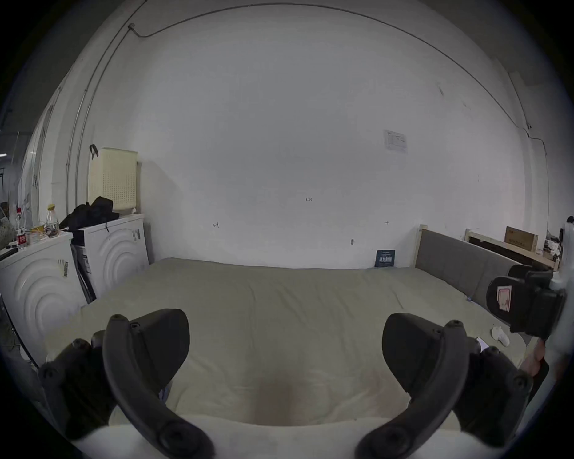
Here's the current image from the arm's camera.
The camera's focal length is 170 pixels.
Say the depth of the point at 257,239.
Approximately 1185 mm.

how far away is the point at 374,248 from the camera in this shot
Approximately 1207 mm.

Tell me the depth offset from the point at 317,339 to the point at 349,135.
Approximately 549 mm.

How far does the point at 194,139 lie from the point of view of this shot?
Approximately 1054 mm.

